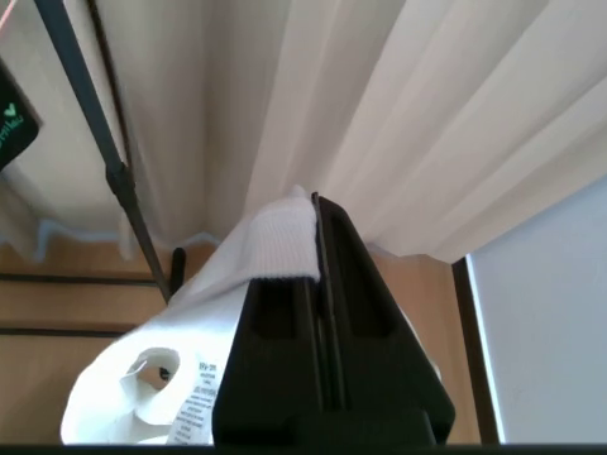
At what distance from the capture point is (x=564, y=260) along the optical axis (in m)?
1.049

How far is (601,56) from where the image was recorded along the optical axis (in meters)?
0.626

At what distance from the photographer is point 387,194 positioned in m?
1.048

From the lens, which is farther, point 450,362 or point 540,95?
point 450,362

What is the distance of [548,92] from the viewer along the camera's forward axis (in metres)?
0.700

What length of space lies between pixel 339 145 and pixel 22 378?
42.55 inches

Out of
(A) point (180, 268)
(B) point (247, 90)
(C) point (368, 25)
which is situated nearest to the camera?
(C) point (368, 25)

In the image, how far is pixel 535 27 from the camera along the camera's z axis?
0.566m

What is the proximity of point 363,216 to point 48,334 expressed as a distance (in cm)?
98.7

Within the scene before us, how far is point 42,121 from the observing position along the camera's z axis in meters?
0.725

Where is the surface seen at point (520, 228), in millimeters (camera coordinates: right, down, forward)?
(618, 3, 1203)

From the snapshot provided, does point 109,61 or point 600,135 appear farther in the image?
point 600,135

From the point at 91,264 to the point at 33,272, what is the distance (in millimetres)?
173

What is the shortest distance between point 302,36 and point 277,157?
33.0 cm

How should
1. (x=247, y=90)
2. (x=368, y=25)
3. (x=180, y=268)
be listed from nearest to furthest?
(x=368, y=25)
(x=247, y=90)
(x=180, y=268)

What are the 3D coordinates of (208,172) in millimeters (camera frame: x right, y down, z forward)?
(-238, -136, 1012)

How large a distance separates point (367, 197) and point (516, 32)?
1.796ft

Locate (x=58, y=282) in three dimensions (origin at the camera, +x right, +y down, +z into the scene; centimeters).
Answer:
(-76.0, 17.2, 121.8)

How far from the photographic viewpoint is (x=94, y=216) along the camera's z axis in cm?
112.1

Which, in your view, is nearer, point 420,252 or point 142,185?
point 142,185

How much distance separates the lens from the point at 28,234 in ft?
3.687

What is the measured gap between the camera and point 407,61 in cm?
61.7

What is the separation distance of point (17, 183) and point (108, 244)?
0.434m
